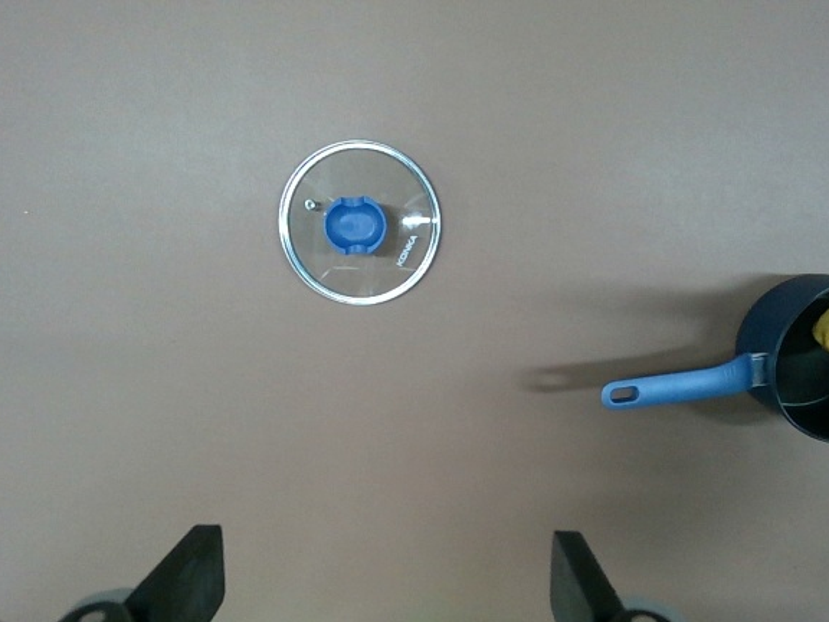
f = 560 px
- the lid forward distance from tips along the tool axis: 0.401 m
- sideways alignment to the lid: left by 0.052 m
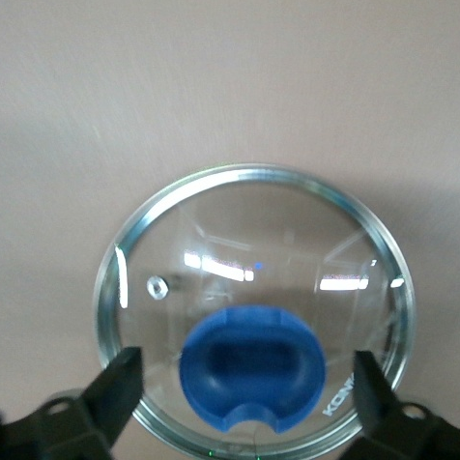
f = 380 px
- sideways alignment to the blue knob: right by 0.001 m
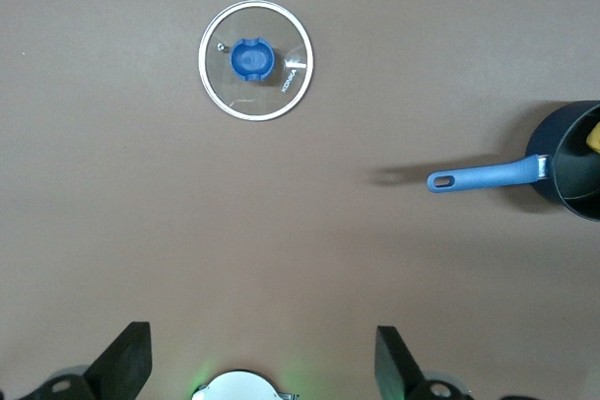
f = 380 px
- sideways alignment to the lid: left by 0.034 m
